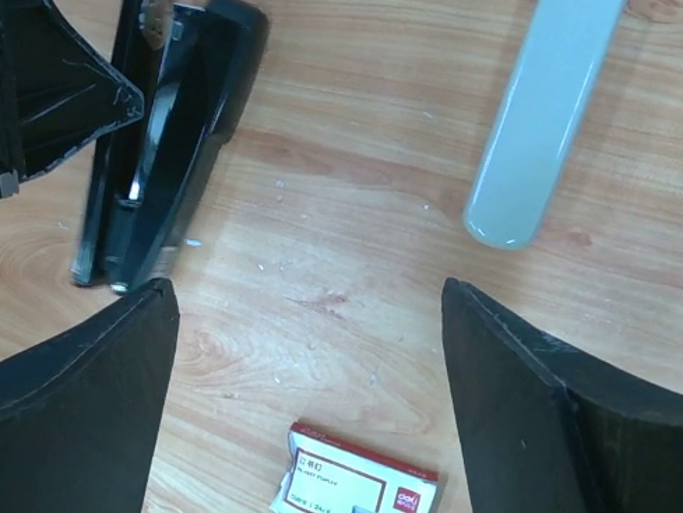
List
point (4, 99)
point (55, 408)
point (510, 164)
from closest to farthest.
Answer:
point (55, 408) → point (4, 99) → point (510, 164)

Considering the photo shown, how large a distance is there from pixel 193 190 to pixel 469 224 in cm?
12.8

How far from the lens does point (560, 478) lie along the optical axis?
0.080 m

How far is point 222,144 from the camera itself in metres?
0.281

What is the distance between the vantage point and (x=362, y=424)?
10.86 inches

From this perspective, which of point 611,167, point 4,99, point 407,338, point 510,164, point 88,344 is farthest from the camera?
point 407,338

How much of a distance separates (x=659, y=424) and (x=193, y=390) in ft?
0.865

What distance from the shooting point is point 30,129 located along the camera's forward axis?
0.208 meters

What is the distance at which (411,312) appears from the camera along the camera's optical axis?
10.58 inches

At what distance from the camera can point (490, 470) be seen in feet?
0.360

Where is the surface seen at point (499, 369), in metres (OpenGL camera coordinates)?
(0.027, -0.019, -0.104)

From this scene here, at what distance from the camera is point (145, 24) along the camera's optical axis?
28.1cm

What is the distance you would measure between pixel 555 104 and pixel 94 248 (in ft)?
0.687

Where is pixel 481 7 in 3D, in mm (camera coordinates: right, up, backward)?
(60, 107, -256)

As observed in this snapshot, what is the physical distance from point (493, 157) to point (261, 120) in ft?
0.385

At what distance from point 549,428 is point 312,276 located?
0.661ft

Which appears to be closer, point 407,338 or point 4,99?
point 4,99

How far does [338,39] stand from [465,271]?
120mm

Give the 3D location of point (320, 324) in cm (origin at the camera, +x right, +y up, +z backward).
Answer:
(-1.0, -3.1, -27.9)

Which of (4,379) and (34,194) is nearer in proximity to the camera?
(4,379)

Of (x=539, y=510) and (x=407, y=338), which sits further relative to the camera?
(x=407, y=338)

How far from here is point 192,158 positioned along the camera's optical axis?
26.8 cm

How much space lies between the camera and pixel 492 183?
0.719ft
